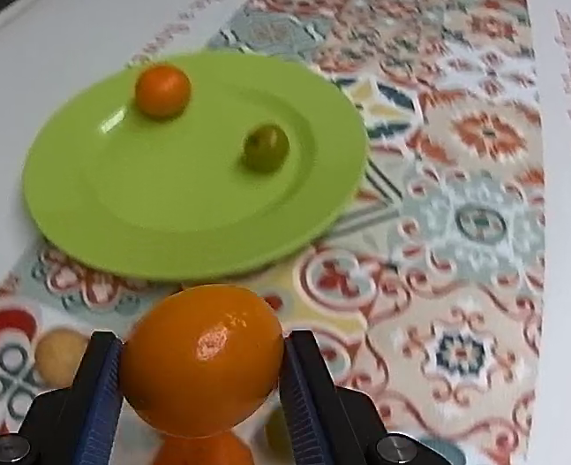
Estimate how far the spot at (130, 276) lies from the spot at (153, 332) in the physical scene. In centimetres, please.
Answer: 16
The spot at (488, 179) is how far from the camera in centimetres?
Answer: 34
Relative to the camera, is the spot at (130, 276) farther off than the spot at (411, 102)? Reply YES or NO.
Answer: NO
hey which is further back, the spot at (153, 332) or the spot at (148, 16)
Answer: spot at (148, 16)
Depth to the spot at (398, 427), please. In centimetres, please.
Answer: 23
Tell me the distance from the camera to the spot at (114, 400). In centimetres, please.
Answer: 11
